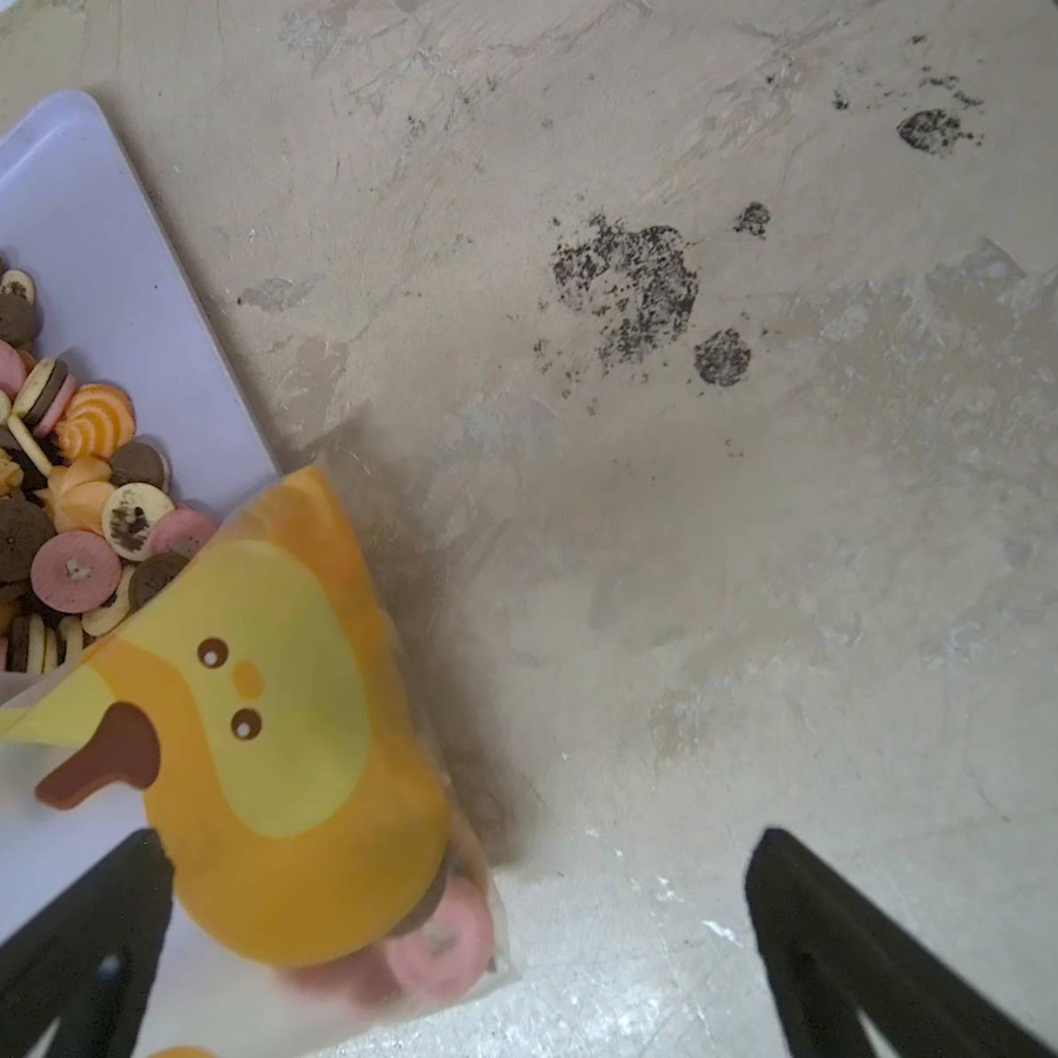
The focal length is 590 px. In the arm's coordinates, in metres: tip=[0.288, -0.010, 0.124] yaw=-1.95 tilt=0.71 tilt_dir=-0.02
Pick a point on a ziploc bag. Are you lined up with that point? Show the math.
Ziploc bag: at (221, 740)
Going straight down, the gripper lands at: (557, 754)
Offset right in the image: about -0.081 m
Offset up in the image: about 0.009 m
Image right, in the arm's axes = (cos(yaw), sin(yaw)) = (cos(-1.95), sin(-1.95)) = (-0.370, -0.929)
Image up, in the arm's axes = (-sin(yaw), cos(yaw)) = (0.929, -0.370)
Move = offset right * image right + offset up * image up = -0.081 * (-0.370, -0.929) + 0.009 * (0.929, -0.370) = (0.038, 0.072) m
Target = tip + move = (0.288, -0.010) + (0.038, 0.072) = (0.326, 0.062) m
Distance to move = sqrt(0.038^2 + 0.072^2) = 0.081 m
Lined up (within 0.02 m)? 0.081 >= 0.02, so no
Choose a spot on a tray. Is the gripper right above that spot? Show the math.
Tray: at (50, 204)
Going straight down, the gripper lands at: (557, 754)
Offset right in the image: about -0.254 m
Offset up in the image: about 0.245 m
Image right, in the arm's axes = (cos(yaw), sin(yaw)) = (cos(-1.95), sin(-1.95)) = (-0.370, -0.929)
Image up, in the arm's axes = (-sin(yaw), cos(yaw)) = (0.929, -0.370)
Move = offset right * image right + offset up * image up = -0.254 * (-0.370, -0.929) + 0.245 * (0.929, -0.370) = (0.322, 0.145) m
Target = tip + move = (0.288, -0.010) + (0.322, 0.145) = (0.610, 0.135) m
Distance to move = sqrt(0.322^2 + 0.145^2) = 0.353 m
Lined up (within 0.02 m)? 0.353 >= 0.02, so no
